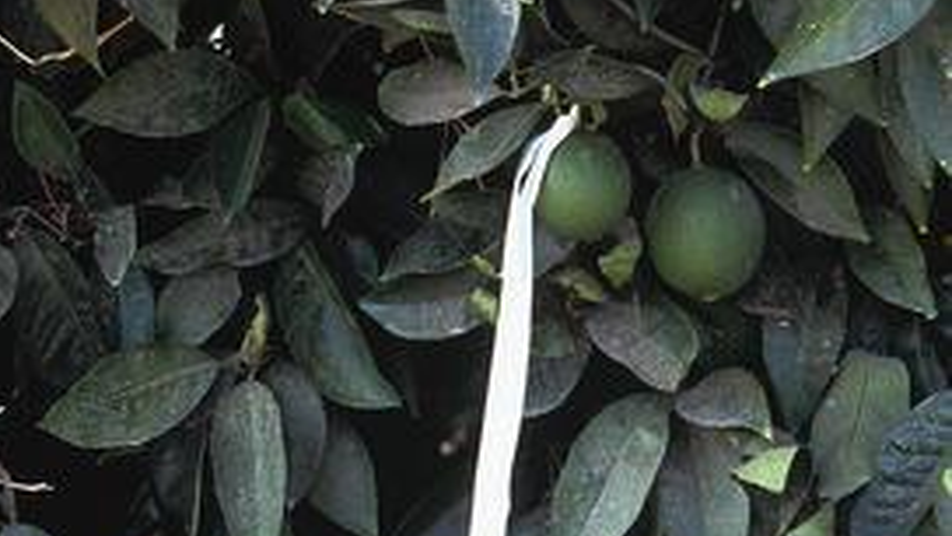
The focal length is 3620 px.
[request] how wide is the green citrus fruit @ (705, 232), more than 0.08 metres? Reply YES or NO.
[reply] NO
